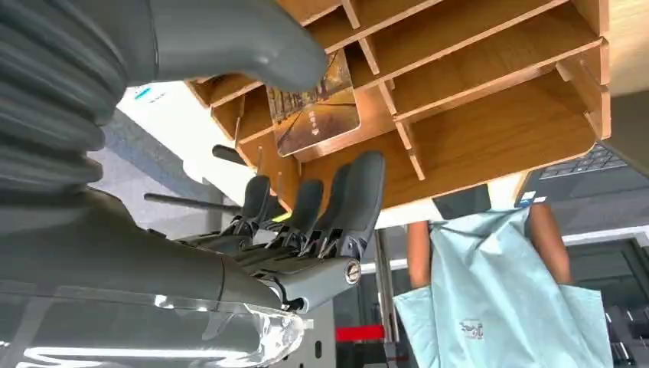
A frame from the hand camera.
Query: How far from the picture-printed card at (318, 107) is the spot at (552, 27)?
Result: roughly 12.9 cm
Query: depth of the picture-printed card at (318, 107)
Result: Roughly 19.3 cm.
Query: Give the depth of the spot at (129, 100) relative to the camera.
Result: 28.4 cm or so.
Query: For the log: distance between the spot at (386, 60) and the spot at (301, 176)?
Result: Straight line: 12.8 cm.
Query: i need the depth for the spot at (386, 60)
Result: 18.1 cm from the camera.
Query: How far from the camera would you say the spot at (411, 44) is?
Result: Roughly 17.8 cm from the viewpoint.
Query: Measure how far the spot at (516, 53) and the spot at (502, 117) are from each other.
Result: About 5.4 cm.
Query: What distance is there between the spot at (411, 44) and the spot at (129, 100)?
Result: They're about 24.0 cm apart.
